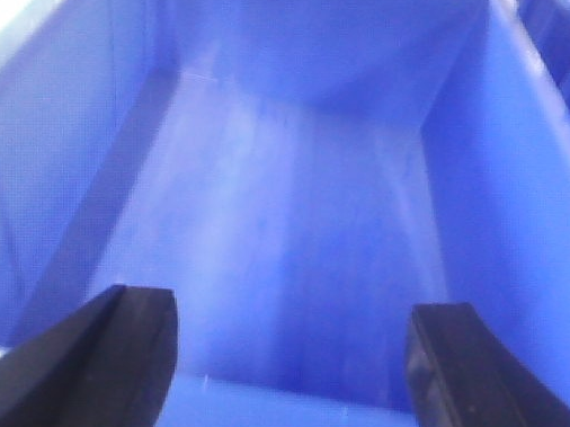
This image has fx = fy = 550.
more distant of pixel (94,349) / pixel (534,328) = pixel (534,328)
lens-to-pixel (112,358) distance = 9 cm
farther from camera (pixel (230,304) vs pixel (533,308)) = pixel (230,304)
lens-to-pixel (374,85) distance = 59 cm
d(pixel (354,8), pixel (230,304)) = 31 cm
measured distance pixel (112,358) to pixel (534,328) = 31 cm
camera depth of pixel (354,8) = 54 cm
